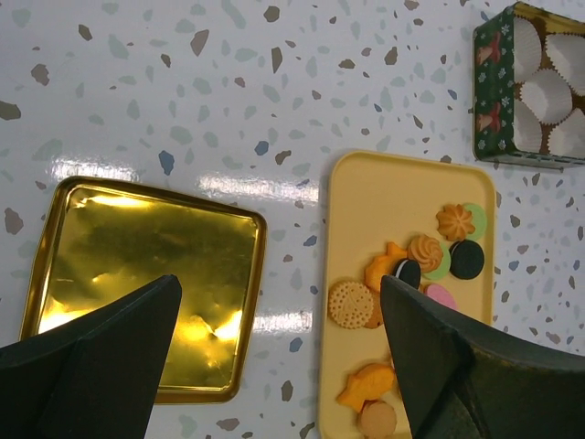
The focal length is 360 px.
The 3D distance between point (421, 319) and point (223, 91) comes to 11.7 inches.
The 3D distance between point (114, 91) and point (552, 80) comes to 19.6 inches.
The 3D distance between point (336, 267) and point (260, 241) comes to 3.4 inches.
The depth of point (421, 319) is 3.9 inches.
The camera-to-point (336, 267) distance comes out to 14.4 inches.
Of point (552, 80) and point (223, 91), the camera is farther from point (552, 80).
